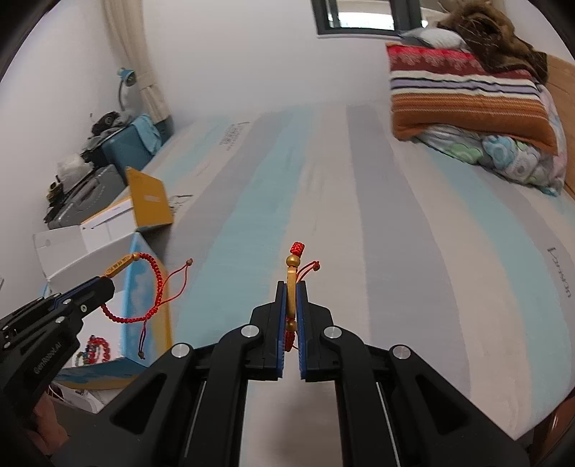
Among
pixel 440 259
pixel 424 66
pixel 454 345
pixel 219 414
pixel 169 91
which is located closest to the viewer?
pixel 219 414

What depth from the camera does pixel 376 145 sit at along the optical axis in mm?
698

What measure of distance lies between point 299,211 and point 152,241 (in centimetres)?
38.1

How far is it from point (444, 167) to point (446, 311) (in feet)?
1.665

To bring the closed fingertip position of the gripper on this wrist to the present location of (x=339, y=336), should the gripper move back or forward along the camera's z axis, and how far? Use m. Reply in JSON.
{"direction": "back", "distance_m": 0.057}

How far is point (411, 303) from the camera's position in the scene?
285mm

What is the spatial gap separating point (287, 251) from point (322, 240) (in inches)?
2.66

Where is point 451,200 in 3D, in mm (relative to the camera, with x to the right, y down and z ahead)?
(389, -82, 441)

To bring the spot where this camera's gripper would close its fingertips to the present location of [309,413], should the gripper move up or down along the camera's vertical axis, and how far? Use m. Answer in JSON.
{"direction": "down", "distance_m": 0.181}

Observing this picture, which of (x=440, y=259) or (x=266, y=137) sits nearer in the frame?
(x=440, y=259)

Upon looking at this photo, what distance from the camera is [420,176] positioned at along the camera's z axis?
1.750 ft

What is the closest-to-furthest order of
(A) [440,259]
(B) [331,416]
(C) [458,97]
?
(B) [331,416], (A) [440,259], (C) [458,97]

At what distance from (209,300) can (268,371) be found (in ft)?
1.035

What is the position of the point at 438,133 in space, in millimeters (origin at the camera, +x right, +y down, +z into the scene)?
(515, -358, 600)

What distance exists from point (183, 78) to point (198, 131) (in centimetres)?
38.4

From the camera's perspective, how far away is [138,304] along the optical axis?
0.801ft

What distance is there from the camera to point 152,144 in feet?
3.361

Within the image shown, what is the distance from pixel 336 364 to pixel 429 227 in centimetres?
42.1

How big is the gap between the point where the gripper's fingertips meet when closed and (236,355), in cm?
7.0

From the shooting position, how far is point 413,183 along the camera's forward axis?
0.511m

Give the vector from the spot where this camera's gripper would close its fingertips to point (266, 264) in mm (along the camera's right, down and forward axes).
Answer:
(-48, 17, 252)

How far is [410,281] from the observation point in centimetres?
31.1

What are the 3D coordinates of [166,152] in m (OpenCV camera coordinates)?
(-0.648, -0.415, 0.942)

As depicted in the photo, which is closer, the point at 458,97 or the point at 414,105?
the point at 458,97

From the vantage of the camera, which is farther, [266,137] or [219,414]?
[266,137]

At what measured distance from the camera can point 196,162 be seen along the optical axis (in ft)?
2.675

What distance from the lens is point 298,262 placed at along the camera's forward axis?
0.428 feet
